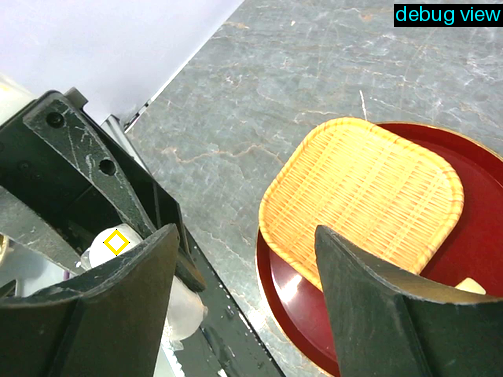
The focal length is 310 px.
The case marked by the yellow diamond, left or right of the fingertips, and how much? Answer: 2.5 inches left
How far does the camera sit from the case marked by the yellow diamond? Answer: 5.9 inches
